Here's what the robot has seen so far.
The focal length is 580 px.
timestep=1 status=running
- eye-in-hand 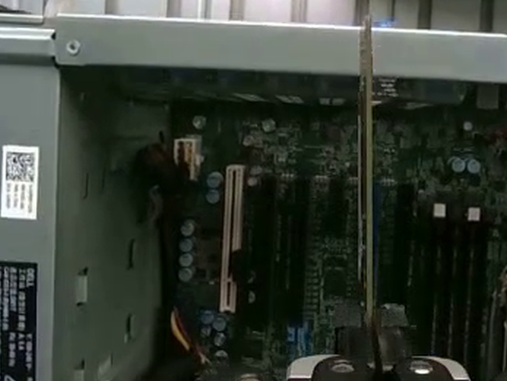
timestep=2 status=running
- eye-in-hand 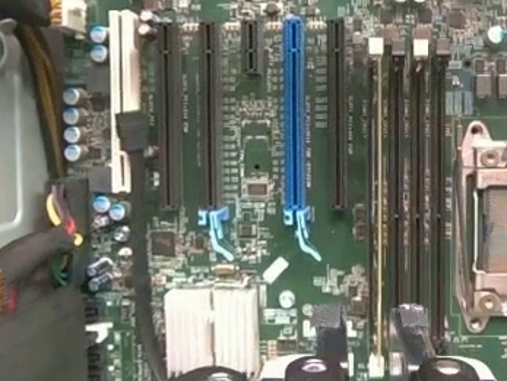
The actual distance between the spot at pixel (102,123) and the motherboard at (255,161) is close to 79 mm.
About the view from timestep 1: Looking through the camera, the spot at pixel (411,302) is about 347 mm away.
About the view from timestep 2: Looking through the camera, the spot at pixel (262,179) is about 290 mm away.
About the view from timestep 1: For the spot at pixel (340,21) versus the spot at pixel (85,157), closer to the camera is the spot at pixel (85,157).
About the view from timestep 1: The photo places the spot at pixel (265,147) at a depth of 350 mm.
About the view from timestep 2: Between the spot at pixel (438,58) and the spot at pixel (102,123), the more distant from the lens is the spot at pixel (102,123).
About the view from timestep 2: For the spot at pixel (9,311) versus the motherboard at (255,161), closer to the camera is the spot at pixel (9,311).
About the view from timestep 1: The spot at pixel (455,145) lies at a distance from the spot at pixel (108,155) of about 198 mm.
